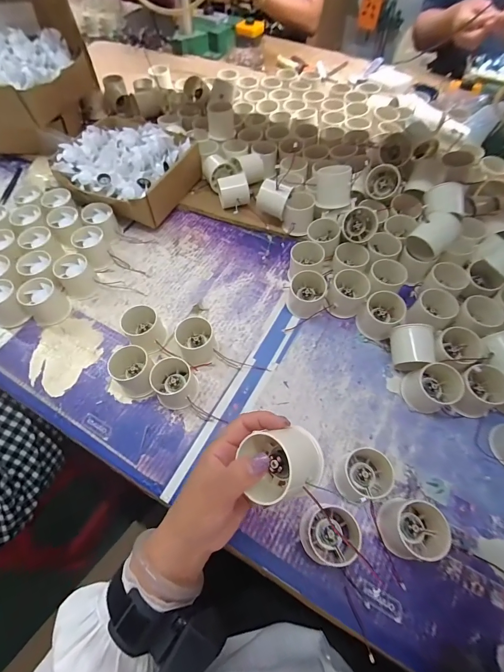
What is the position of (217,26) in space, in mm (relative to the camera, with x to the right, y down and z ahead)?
(-101, -911, 938)

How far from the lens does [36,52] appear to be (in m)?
0.626

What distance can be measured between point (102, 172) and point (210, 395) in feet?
1.428

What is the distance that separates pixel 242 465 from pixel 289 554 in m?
0.183

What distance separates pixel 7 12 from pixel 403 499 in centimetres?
109.6

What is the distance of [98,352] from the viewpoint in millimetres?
472

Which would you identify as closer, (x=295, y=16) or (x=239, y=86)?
(x=239, y=86)

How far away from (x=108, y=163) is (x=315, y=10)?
0.998 metres

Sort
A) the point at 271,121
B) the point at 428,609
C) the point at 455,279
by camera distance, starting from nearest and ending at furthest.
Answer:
the point at 428,609 < the point at 455,279 < the point at 271,121

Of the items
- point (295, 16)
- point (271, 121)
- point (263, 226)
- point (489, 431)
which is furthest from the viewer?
point (295, 16)

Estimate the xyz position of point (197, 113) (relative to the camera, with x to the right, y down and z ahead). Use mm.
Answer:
(-120, -490, 699)

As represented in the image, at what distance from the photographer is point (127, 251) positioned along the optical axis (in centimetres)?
56.9

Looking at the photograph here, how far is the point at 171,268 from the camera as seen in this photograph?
1.797 feet

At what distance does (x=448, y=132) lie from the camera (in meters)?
0.579

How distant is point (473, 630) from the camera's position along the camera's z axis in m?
0.311

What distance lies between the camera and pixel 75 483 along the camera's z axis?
0.898 metres

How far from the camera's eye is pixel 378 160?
0.537 m

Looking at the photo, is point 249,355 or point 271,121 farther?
point 271,121

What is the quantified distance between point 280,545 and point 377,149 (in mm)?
605

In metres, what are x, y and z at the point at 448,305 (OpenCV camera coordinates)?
(0.270, -0.042, 0.437)

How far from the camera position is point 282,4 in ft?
3.322

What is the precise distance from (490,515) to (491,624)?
0.098m
